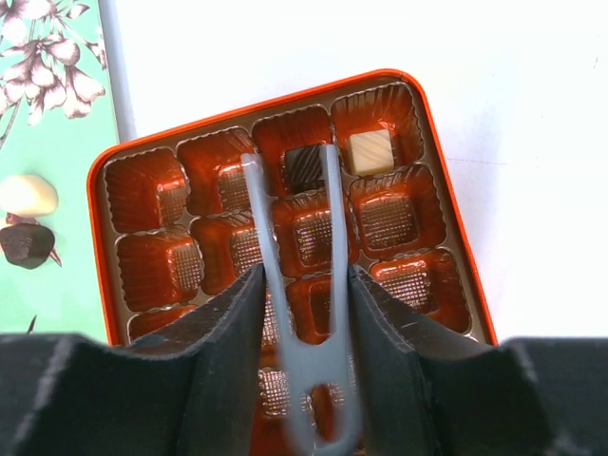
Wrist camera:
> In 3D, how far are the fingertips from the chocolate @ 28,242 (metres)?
My estimate: 0.201 m.
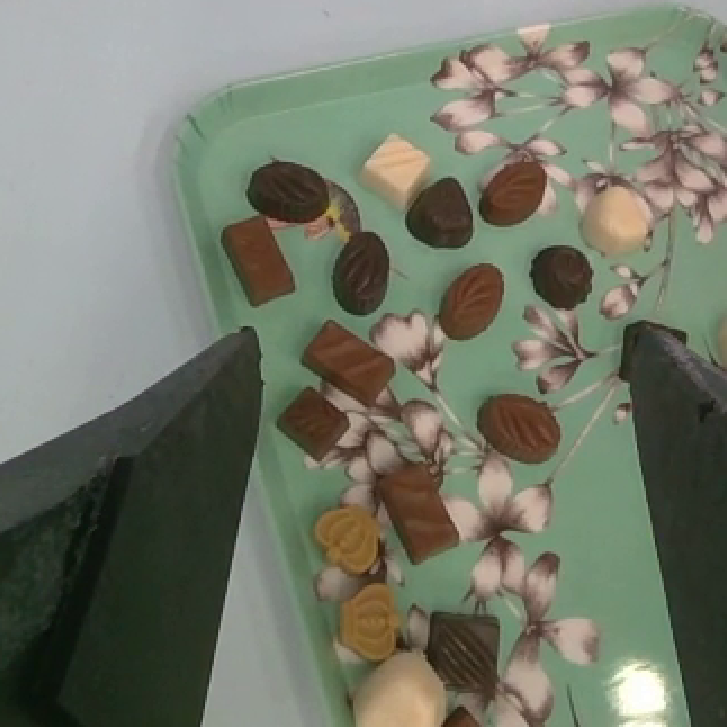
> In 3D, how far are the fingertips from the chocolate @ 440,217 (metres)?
My estimate: 0.245 m.
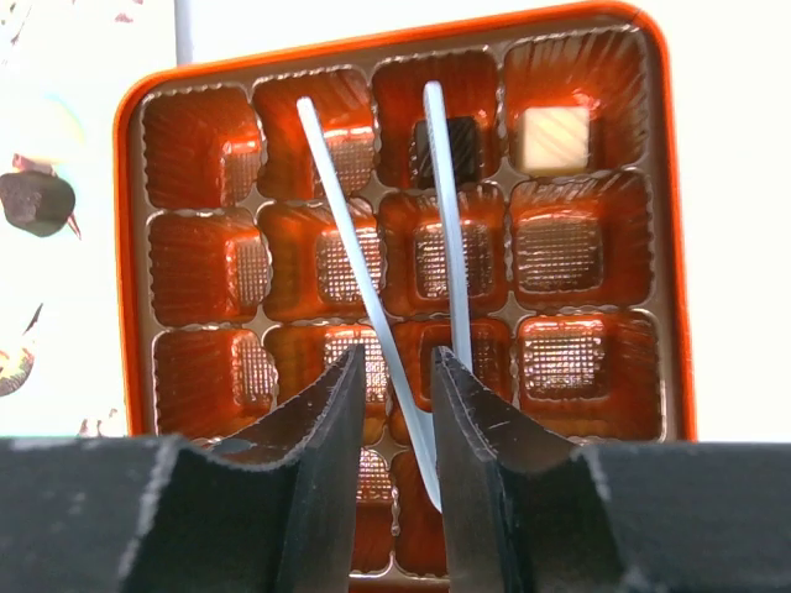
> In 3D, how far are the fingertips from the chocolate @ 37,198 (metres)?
My estimate: 0.189 m.
